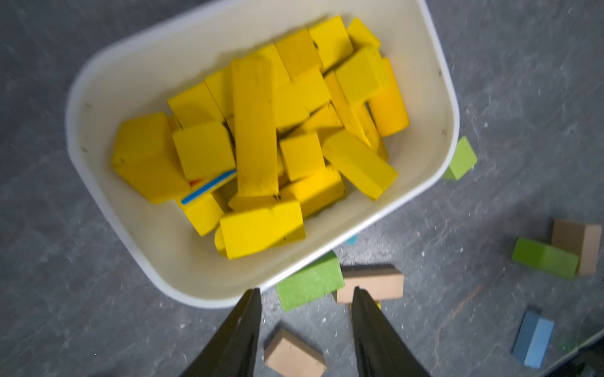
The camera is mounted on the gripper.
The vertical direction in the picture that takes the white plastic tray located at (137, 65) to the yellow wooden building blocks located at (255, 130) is down.
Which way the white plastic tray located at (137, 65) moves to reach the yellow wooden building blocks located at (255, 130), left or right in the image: right.
